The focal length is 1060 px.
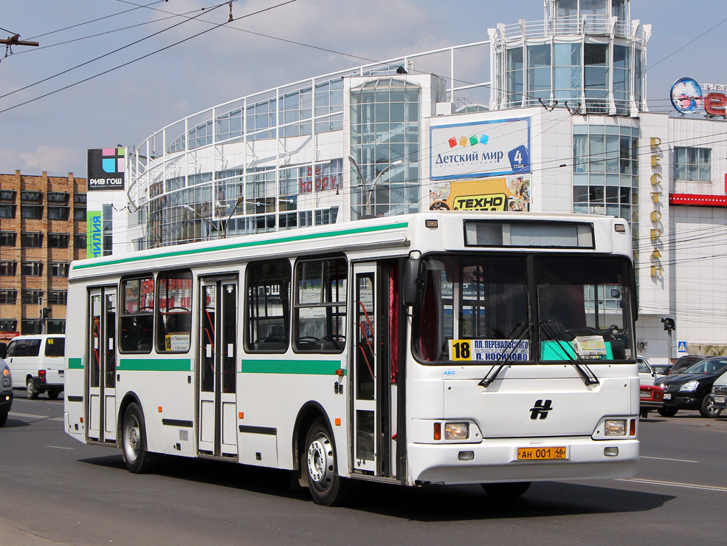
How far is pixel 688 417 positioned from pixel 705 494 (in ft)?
61.2

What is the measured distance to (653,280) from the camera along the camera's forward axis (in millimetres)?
66381

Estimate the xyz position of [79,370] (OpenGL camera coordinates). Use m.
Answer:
(-4.28, -1.47, -15.98)

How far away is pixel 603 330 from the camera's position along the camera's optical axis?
1014 cm

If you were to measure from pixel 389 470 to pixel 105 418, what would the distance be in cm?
672

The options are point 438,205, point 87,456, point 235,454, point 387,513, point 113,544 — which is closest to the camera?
point 113,544

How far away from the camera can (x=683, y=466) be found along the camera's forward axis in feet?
48.2

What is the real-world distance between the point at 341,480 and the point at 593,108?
5758 cm

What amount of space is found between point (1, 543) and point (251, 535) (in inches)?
81.5

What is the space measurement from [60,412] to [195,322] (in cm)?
1692

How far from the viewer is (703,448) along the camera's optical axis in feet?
59.9

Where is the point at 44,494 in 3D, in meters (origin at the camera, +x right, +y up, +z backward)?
(-3.64, -2.53, -12.11)

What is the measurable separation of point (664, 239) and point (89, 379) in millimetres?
56322

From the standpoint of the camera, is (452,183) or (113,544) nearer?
(113,544)

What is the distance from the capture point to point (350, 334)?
10.5 m

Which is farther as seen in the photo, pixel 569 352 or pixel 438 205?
pixel 438 205

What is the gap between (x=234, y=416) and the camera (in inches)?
487

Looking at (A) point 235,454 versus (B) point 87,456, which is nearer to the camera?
(A) point 235,454

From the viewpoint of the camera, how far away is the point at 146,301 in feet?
47.1

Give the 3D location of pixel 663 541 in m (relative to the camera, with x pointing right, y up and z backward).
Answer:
(2.43, -2.17, -8.58)

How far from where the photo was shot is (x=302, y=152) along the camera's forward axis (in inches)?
2902

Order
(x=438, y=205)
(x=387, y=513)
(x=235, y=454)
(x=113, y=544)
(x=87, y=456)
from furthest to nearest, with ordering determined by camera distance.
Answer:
1. (x=438, y=205)
2. (x=87, y=456)
3. (x=235, y=454)
4. (x=387, y=513)
5. (x=113, y=544)

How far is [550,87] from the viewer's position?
64854 mm
